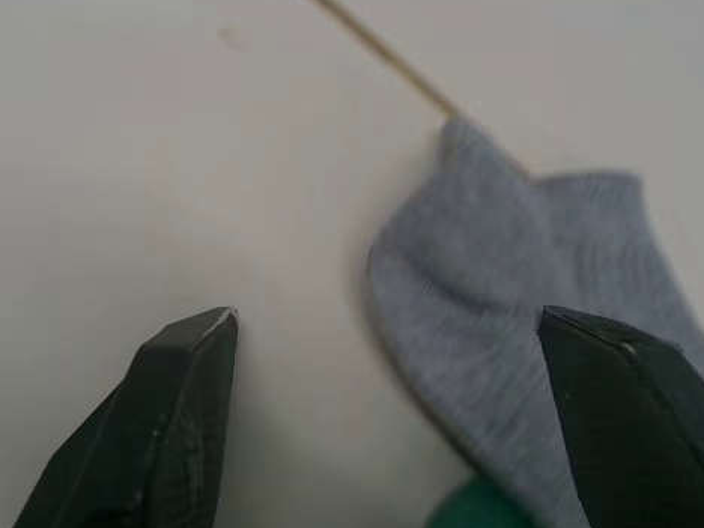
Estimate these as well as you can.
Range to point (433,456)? 121 millimeters
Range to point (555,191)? 162 millimeters
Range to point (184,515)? 66 millimeters
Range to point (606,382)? 76 millimeters
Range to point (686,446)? 61 millimeters
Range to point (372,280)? 128 millimeters
